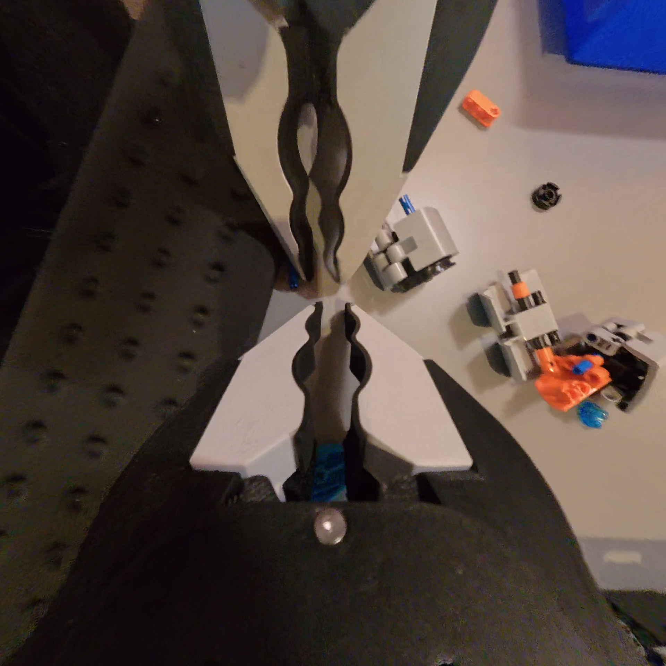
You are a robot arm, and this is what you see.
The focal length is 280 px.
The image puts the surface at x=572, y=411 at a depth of 6.7in.
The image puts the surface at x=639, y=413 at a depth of 6.9in.
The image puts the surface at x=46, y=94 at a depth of 5.4in.
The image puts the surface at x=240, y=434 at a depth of 2.7in.
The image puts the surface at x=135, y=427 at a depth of 4.7in.
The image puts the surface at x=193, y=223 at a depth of 5.2in.
